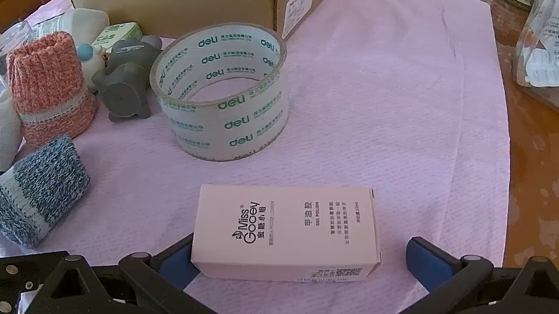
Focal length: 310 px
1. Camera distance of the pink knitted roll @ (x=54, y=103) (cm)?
16.1 cm
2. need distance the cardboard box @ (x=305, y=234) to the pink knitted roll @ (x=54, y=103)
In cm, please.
19.7 cm
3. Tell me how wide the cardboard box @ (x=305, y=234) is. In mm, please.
40 mm
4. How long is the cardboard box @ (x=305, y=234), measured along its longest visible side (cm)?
7.3 cm
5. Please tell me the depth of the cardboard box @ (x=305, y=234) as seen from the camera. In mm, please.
118 mm
